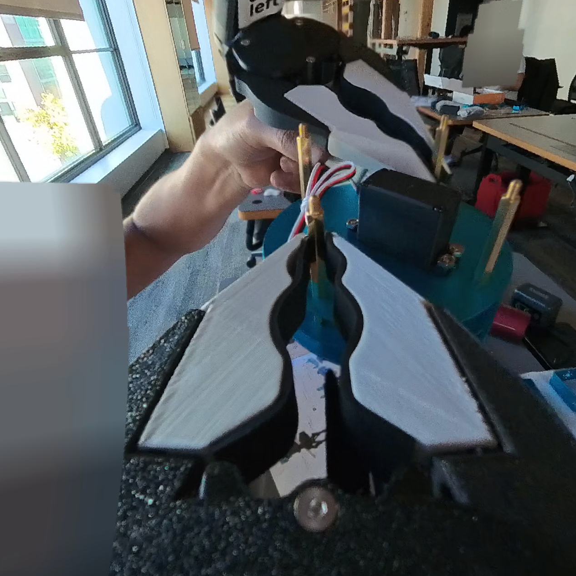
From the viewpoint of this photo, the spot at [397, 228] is 0.156 meters away.
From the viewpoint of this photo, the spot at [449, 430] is 0.064 meters away.
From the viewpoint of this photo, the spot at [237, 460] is 0.070 meters away.
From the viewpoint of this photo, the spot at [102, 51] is 3.889 meters away.
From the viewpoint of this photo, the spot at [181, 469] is 0.063 meters away.
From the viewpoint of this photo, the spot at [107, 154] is 3.724 meters away.
